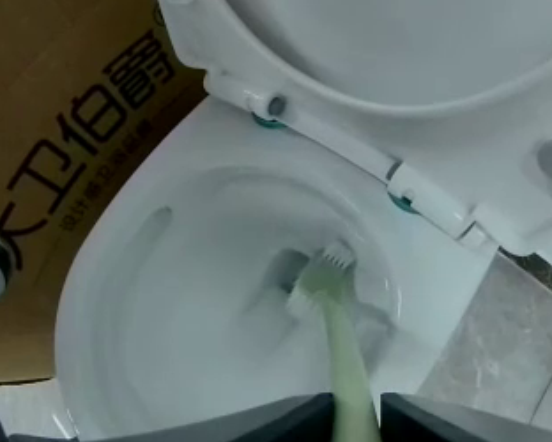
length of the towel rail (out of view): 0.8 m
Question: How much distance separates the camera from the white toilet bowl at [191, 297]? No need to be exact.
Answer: Approx. 373 mm

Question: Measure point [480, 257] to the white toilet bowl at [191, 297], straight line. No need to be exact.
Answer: Approx. 360 mm

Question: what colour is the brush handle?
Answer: Light green

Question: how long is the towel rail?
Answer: The towel rail is 0.8 m long.

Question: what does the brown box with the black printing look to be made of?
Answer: Cardboard

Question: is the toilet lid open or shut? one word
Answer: Open

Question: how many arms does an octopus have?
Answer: Eight

